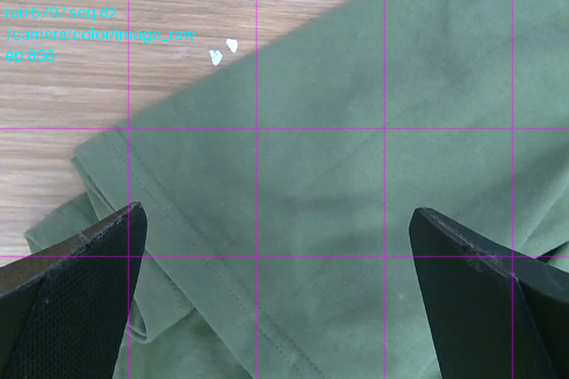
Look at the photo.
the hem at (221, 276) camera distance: 217 mm
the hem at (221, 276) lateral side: left
